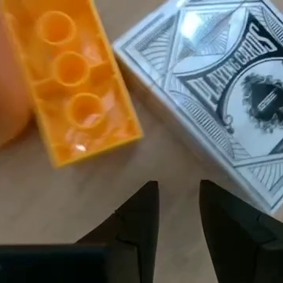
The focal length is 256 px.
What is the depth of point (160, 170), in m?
0.11
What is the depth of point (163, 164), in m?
0.11
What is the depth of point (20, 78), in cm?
8.4
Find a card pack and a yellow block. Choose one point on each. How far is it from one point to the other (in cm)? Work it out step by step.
Card pack: pixel (246, 103), depth ≈ 10.0 cm
Yellow block: pixel (77, 87), depth ≈ 8.8 cm
Offset in the image plane ≈ 6.3 cm
Depth offset = 10.0 − 8.8 = 1.2 cm
Straight-line distance = √(offset in the image plane² + depth offset²) = √(6.3² + 1.2²) = 6.4 cm
